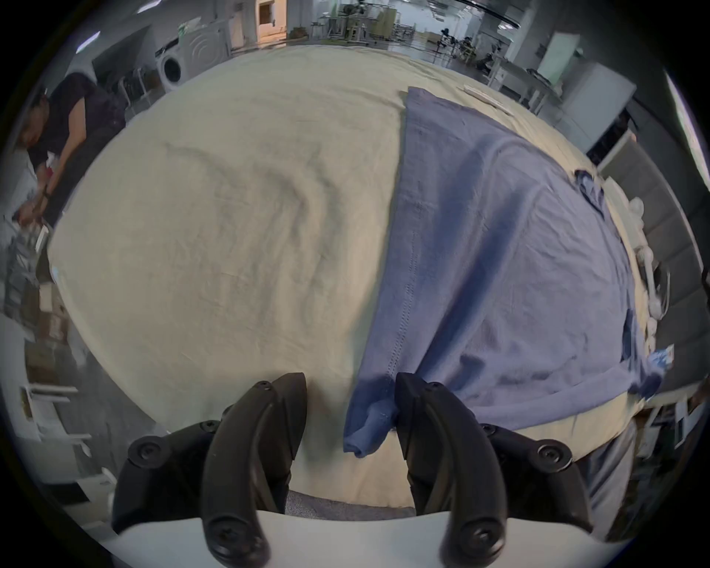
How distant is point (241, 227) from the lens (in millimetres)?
138

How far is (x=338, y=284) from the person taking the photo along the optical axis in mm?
130

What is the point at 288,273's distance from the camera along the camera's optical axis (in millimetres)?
130

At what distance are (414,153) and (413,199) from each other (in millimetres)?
71

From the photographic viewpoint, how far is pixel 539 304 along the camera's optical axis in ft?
0.455

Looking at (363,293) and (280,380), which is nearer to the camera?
(280,380)

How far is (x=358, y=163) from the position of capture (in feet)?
0.559

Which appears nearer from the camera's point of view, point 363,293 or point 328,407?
point 328,407

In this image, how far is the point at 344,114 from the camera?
0.205m

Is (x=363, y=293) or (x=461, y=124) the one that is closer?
(x=363, y=293)

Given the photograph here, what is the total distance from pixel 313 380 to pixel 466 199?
0.197 meters

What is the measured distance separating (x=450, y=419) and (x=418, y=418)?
0.78 inches

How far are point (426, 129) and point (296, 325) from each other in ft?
0.891

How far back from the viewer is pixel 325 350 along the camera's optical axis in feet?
0.384

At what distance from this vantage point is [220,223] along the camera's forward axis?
138 mm

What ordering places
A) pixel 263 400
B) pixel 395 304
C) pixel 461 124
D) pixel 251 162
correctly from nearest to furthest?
pixel 263 400 → pixel 395 304 → pixel 251 162 → pixel 461 124

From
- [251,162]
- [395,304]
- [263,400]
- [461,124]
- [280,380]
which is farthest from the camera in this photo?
[461,124]

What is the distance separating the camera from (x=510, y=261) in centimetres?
15.0

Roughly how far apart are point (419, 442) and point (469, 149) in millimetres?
303

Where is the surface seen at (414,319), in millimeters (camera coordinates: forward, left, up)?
(127, -37, -22)

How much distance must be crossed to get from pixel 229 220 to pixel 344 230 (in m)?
0.091

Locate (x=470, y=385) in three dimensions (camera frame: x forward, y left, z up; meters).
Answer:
(0.115, -0.076, -0.066)

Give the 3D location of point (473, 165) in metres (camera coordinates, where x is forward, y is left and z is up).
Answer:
(0.195, -0.139, 0.140)
